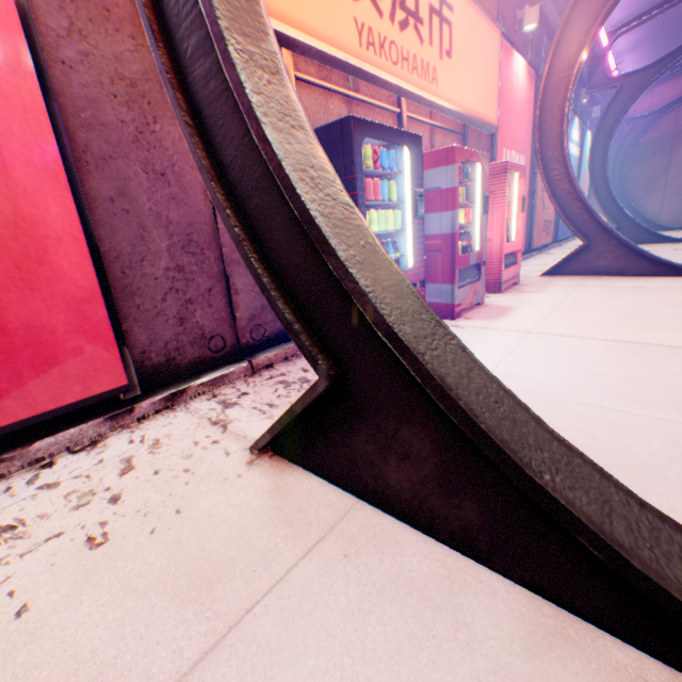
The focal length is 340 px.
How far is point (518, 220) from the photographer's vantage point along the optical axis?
6.05m

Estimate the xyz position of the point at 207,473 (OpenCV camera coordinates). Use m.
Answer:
(-0.74, 0.74, 1.89)

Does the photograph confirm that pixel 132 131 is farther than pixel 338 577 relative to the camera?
Yes

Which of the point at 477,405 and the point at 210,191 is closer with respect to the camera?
the point at 477,405

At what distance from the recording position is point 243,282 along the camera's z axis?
3232 mm

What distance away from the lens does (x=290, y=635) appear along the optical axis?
3.53 feet

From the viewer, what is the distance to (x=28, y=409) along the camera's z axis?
6.81 feet

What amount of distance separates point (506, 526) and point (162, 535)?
141 cm

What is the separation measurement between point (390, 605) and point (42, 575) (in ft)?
4.54

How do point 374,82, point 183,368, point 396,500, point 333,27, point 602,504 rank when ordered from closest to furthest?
1. point 602,504
2. point 396,500
3. point 183,368
4. point 333,27
5. point 374,82

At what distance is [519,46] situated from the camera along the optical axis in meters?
7.80

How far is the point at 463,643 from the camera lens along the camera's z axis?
1.01 meters

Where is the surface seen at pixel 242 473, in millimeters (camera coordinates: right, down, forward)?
(-538, 724, 1861)

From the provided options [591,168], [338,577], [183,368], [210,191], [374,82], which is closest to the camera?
[338,577]

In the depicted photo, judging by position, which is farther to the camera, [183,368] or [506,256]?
[506,256]

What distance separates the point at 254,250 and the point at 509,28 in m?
9.33

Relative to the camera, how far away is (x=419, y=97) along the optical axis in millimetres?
4590

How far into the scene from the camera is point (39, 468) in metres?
2.09

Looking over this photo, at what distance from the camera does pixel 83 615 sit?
47.2 inches

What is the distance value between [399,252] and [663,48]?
21953 millimetres

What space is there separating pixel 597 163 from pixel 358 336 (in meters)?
14.4

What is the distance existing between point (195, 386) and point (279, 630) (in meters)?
2.11

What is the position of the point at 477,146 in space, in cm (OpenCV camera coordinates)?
(278, -395, 692)
